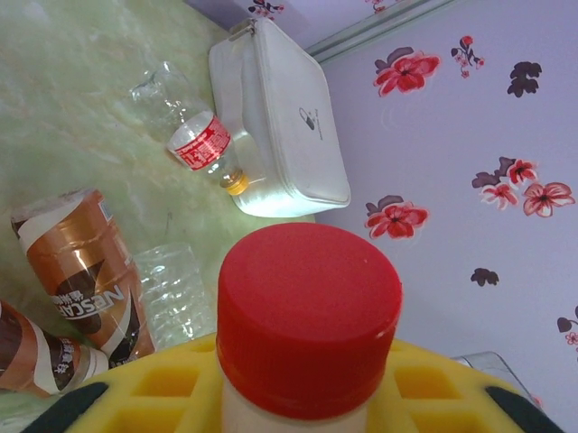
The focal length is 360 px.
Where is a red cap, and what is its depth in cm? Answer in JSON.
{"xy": [307, 316], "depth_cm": 5.3}
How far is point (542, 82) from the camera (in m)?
0.560
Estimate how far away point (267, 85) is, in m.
0.435
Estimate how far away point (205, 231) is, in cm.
41.3
